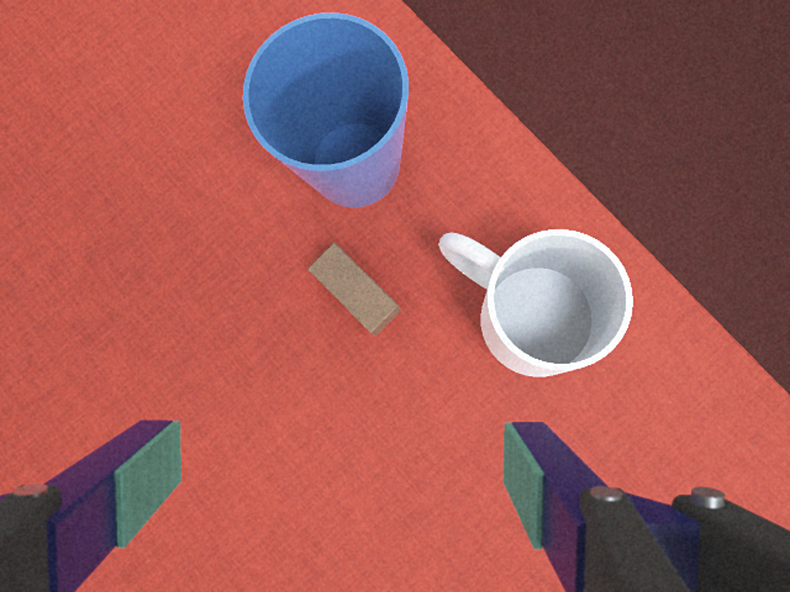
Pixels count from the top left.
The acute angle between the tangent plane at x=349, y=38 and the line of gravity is 7 degrees.
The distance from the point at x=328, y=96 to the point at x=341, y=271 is 11 cm.
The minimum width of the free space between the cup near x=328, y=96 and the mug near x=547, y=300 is 5 cm.
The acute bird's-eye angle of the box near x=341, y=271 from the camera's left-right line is 45 degrees.
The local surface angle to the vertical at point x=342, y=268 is 90 degrees.
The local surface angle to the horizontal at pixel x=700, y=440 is 0 degrees.
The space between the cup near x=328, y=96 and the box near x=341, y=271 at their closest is 3 cm.
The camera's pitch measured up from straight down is 10 degrees.
